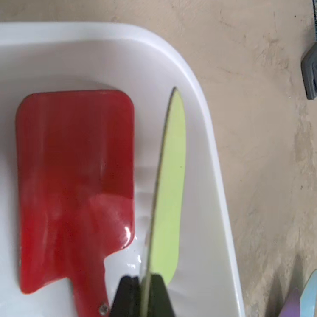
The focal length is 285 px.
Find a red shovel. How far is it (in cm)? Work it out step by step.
Pixel: (76, 180)
Opposite edges: (75, 90), (75, 307)
Apparent size = 307 − 90 = 217 px
Real size ≈ 10.7 cm
Distance from the camera = focal length × real size / apparent size = 285 × 10.7 / 217 = 14.1 cm
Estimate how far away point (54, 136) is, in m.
0.14
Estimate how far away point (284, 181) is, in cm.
36.3
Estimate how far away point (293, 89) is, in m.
0.40
